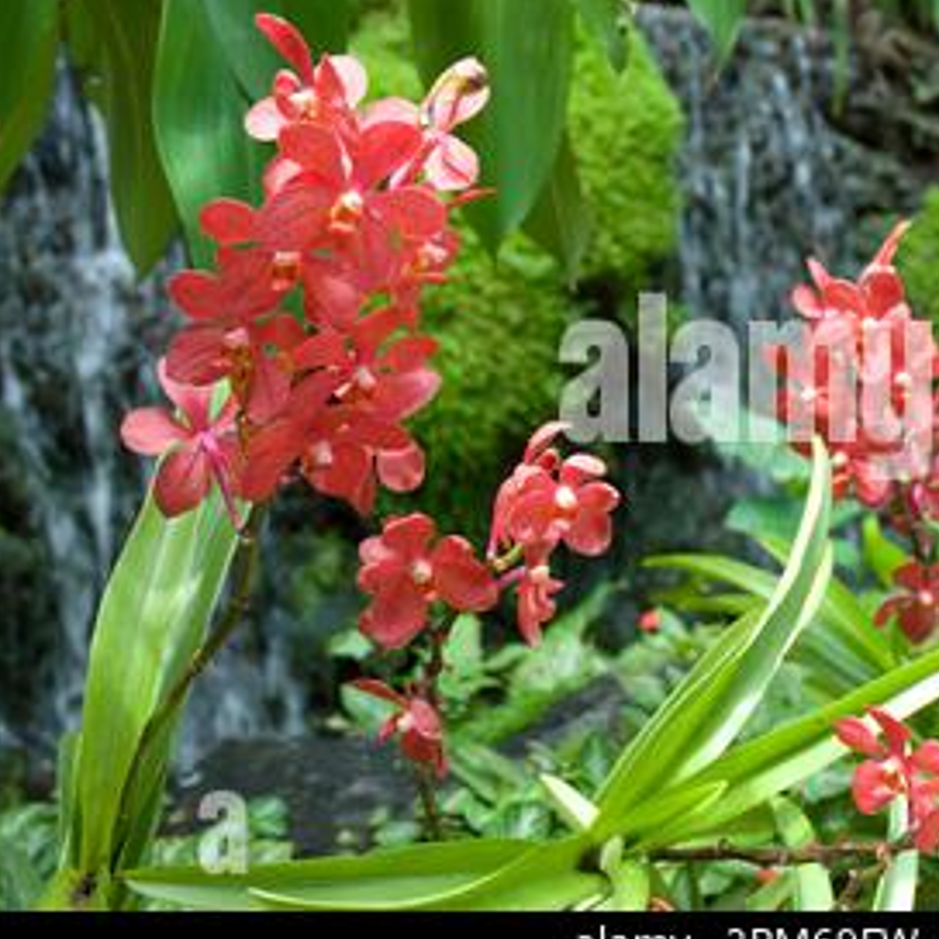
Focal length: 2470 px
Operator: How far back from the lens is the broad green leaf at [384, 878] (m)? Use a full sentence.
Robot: The picture puts the broad green leaf at [384, 878] at a depth of 1.44 m.
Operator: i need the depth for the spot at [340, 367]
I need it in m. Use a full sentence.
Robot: Seen from the camera, the spot at [340, 367] lies at a depth of 1.32 m.
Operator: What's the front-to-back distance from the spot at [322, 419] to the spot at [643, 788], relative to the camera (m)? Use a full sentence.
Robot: Relative to the spot at [322, 419], the spot at [643, 788] is further back by 0.21 m.
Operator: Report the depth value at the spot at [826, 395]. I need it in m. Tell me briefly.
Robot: The spot at [826, 395] sits 1.76 m from the camera.
